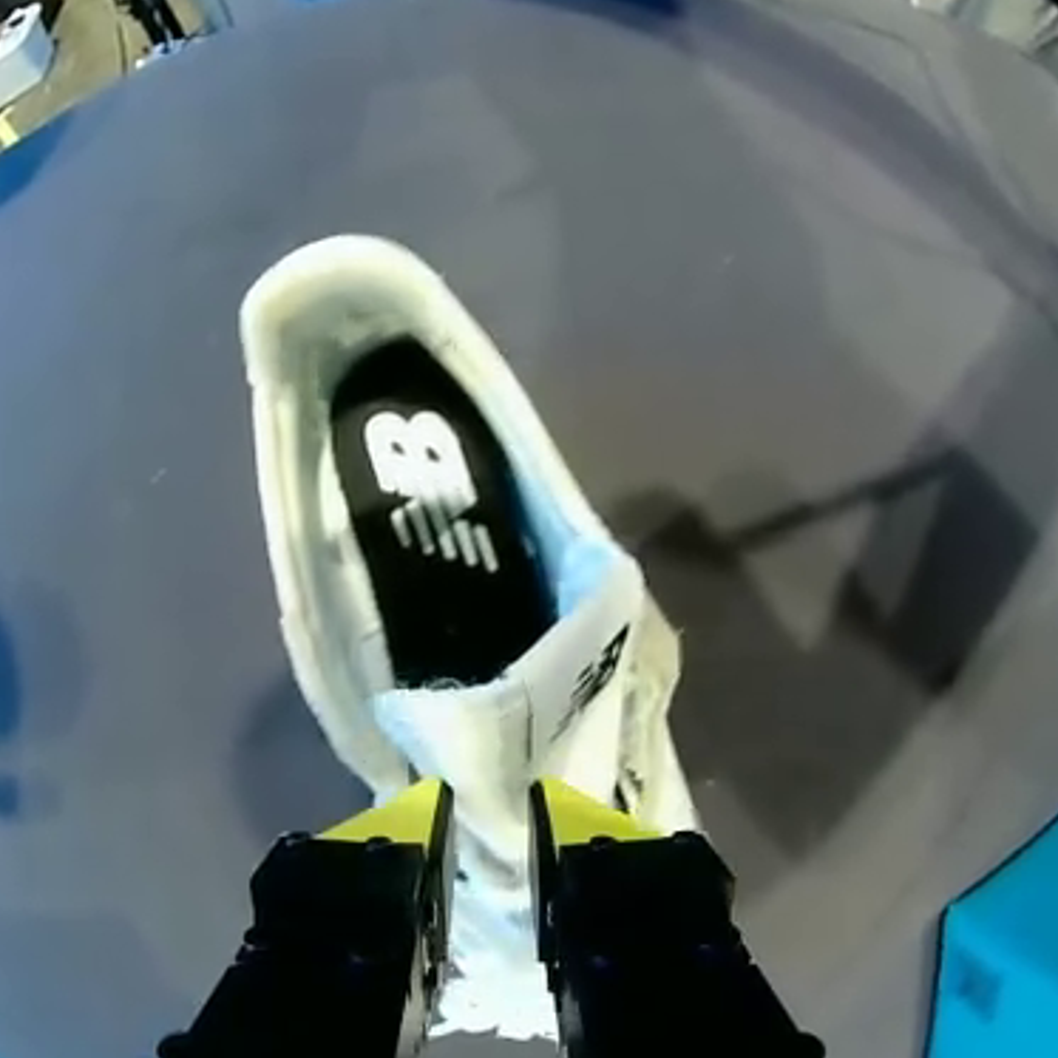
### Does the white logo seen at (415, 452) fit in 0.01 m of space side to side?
no

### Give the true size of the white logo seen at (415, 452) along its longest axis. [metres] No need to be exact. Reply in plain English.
The true length of the white logo seen at (415, 452), not its pixel size, is 0.05 m.

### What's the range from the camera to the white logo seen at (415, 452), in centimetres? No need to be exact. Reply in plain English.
The depth of the white logo seen at (415, 452) is 19 cm.

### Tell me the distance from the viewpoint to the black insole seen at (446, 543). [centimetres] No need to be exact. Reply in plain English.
The z-distance from the camera to the black insole seen at (446, 543) is 19 cm.

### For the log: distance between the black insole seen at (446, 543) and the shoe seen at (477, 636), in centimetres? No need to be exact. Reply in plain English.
Between the black insole seen at (446, 543) and the shoe seen at (477, 636), the distance is 3 cm.

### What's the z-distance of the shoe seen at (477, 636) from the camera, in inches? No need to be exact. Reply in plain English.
In this image, the depth of the shoe seen at (477, 636) is roughly 8 in.

